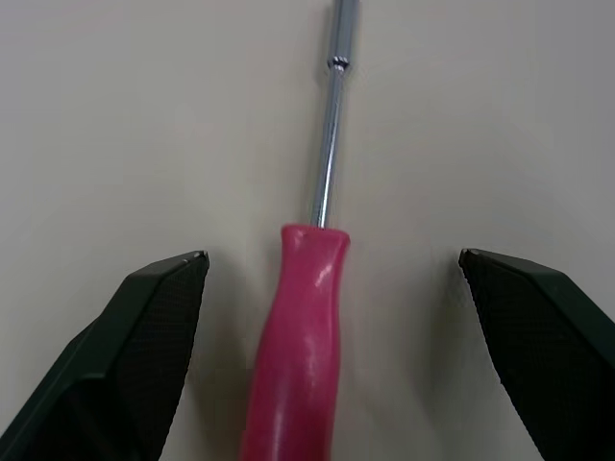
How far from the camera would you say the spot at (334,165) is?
Approximately 12.0 cm
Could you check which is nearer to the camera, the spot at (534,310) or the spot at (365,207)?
The spot at (534,310)
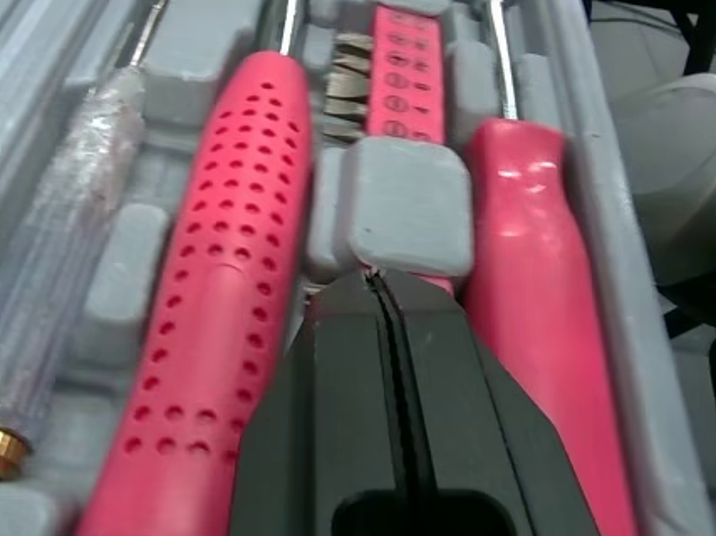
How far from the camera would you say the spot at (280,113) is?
Approximately 12.4 cm
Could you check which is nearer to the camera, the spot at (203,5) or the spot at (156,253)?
The spot at (156,253)
